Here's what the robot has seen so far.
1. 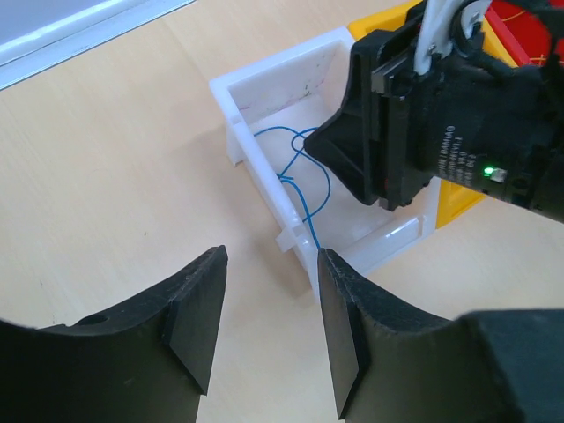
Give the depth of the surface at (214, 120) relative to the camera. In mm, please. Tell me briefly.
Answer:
Somewhere near 314 mm.
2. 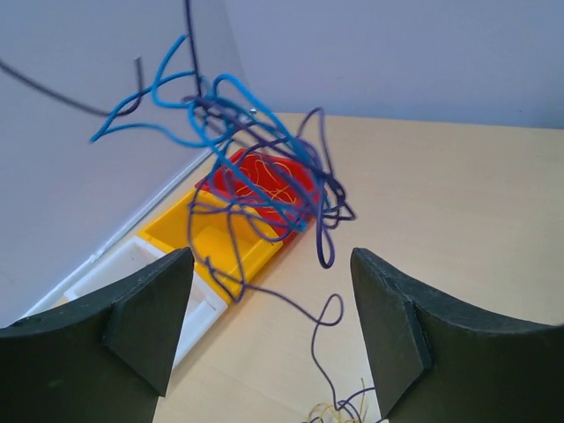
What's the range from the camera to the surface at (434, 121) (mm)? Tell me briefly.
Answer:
Around 717 mm.
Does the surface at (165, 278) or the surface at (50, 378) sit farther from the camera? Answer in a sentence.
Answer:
The surface at (165, 278) sits farther back.
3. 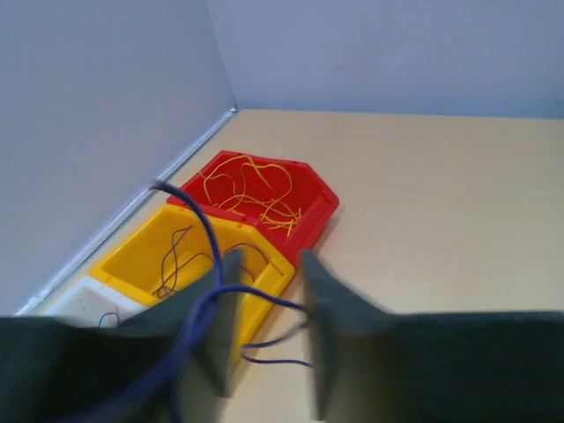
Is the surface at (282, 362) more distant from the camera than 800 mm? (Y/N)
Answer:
N
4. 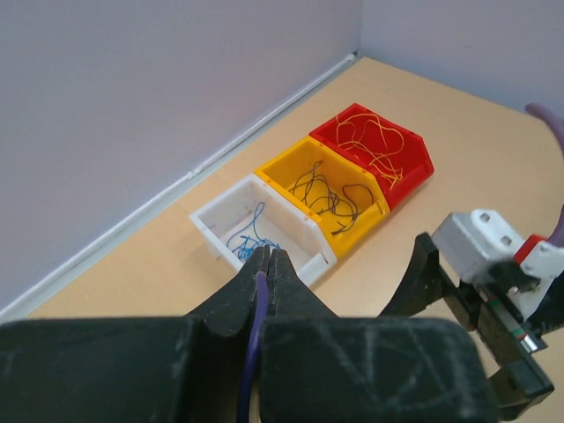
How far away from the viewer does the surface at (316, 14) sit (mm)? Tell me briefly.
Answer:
Close to 698 mm.
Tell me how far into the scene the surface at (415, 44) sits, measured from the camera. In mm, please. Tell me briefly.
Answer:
Maybe 777 mm.
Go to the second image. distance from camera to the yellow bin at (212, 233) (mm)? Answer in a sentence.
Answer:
It's 588 mm away.
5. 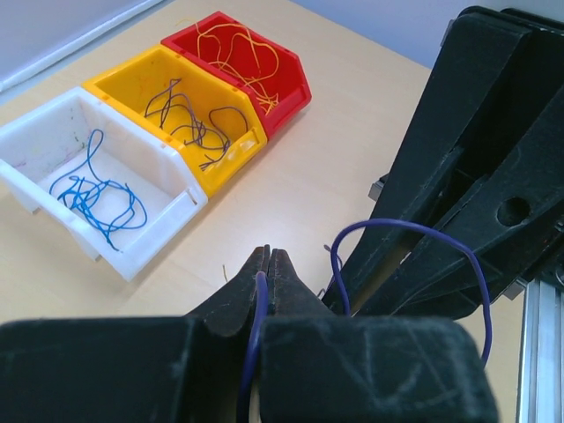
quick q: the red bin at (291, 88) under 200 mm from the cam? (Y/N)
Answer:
N
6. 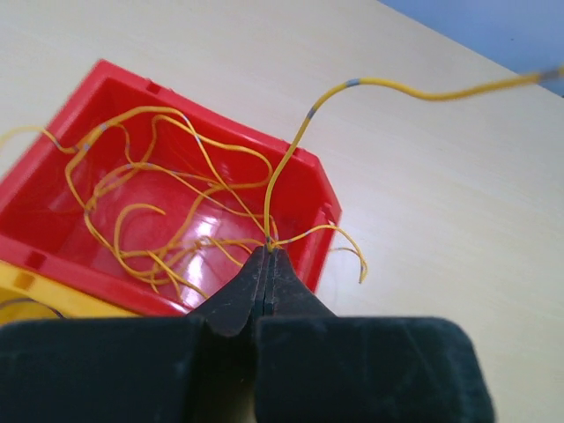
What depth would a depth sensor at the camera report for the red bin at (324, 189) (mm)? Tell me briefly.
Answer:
Maybe 228 mm.
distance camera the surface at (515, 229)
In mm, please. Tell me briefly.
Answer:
346 mm, roughly.
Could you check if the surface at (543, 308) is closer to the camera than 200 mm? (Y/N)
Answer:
N
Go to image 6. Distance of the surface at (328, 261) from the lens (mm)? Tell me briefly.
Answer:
278 mm or so.
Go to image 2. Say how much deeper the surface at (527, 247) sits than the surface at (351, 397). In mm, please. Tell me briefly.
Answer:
By about 81 mm.
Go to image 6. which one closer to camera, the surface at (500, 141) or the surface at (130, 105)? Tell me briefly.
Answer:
the surface at (130, 105)
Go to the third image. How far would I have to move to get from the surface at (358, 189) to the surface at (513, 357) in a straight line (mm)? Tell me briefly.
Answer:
Roughly 475 mm in a straight line.
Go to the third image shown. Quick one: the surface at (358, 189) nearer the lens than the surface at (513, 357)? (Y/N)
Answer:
N
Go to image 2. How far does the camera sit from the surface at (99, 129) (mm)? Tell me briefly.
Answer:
593 mm.
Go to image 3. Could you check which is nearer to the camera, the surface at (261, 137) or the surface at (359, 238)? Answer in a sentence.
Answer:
Pretty sure it's the surface at (359, 238).
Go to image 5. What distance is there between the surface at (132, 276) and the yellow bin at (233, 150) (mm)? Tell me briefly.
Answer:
roughly 179 mm
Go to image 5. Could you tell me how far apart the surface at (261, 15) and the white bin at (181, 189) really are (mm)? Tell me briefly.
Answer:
Roughly 457 mm.
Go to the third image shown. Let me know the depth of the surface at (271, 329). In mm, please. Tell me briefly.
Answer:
360 mm from the camera.
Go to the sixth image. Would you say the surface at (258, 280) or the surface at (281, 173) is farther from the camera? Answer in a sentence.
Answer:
The surface at (281, 173) is further.
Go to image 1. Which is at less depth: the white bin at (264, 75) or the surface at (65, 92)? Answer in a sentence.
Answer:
The white bin at (264, 75) is nearer.
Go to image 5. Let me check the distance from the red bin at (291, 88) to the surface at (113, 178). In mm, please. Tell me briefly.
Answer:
Roughly 277 mm.
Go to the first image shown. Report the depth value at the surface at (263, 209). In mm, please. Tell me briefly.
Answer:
Close to 304 mm.
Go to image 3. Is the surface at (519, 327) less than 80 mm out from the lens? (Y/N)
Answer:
Y
